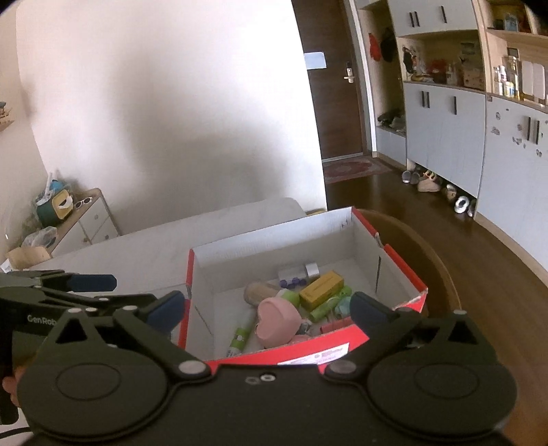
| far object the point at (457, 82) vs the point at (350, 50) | the point at (350, 50) |
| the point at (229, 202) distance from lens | 4.0 feet |
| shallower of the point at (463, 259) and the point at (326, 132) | the point at (463, 259) |
